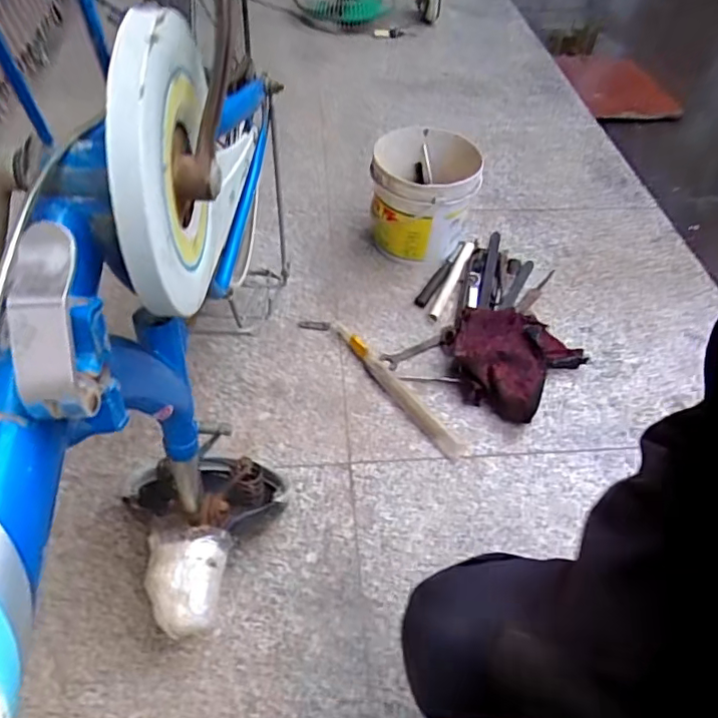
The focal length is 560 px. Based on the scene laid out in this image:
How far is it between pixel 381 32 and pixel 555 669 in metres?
1.58

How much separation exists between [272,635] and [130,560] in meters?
0.21

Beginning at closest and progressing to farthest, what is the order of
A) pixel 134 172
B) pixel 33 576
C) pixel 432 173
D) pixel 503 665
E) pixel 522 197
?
pixel 33 576, pixel 134 172, pixel 503 665, pixel 432 173, pixel 522 197

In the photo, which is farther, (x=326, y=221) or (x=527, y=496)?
(x=326, y=221)

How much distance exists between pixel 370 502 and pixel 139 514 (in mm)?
300

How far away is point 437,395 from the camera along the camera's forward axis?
897mm

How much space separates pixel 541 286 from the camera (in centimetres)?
105.4

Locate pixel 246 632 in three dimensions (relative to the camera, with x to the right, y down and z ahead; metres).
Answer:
(-0.135, 0.326, 0.670)

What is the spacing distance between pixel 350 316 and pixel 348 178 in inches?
13.64

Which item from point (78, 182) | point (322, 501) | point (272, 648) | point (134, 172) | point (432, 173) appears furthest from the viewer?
point (432, 173)

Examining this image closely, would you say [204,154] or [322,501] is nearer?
[204,154]

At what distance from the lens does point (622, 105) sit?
1838mm

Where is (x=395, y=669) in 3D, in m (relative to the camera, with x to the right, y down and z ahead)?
(0.042, 0.360, 0.651)

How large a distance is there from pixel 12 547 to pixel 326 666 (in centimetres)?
50.7

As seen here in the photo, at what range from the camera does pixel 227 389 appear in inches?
35.40

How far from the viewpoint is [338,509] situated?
776 millimetres

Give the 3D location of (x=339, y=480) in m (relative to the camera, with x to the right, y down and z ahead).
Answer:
(-0.028, 0.174, 0.802)

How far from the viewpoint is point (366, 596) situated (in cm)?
70.4

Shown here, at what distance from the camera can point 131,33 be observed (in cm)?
28.6

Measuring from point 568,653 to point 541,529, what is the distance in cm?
48.7

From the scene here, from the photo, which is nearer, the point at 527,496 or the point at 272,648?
the point at 272,648

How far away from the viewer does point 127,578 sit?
0.70 meters

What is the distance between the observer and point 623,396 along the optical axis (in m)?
0.91
